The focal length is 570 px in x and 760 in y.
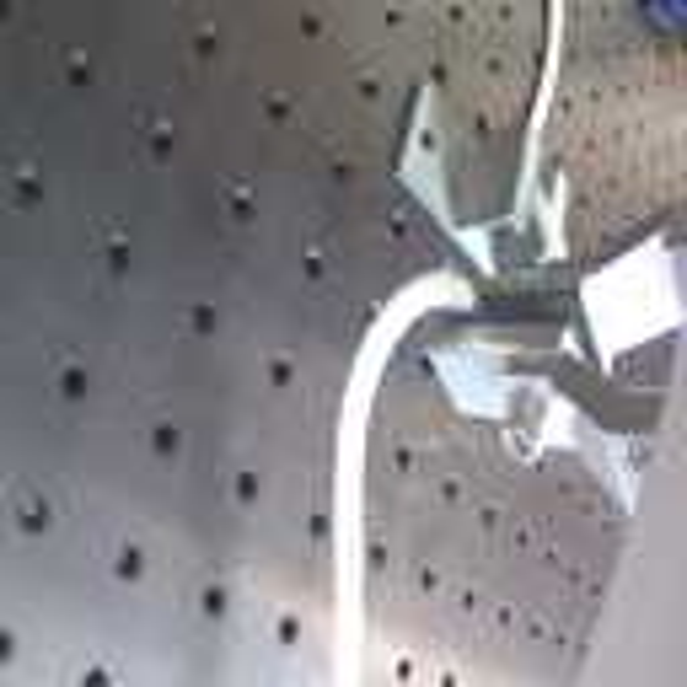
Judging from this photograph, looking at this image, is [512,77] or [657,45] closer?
[512,77]

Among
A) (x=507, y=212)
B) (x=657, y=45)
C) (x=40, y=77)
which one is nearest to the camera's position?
(x=40, y=77)

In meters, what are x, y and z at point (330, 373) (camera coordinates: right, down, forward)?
(-0.003, 0.005, 0.161)

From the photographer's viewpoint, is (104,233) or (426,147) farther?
(426,147)

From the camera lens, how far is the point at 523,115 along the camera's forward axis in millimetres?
223

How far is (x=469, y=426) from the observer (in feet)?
0.65

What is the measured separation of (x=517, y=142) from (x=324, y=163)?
0.218 ft

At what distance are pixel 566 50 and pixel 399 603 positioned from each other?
20.5 centimetres

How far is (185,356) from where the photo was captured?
0.14 meters

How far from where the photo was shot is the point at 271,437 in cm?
14.9

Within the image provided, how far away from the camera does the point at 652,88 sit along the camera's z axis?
317 millimetres

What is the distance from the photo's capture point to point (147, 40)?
5.10 inches

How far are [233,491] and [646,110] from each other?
30.5 cm

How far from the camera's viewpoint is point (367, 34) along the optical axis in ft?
0.57

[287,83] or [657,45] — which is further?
[657,45]

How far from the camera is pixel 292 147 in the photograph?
0.15 metres

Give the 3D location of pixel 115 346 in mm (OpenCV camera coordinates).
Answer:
(-52, 0, 125)

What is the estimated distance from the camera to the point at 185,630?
133 mm

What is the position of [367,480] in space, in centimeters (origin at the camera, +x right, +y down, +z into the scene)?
(0.8, 3.0, 16.9)

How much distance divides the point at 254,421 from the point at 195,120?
6.0 cm

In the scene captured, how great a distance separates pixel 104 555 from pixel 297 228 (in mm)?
82

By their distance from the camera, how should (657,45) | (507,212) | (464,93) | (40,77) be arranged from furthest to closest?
(657,45)
(464,93)
(507,212)
(40,77)

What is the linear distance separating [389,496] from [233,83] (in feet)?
0.33
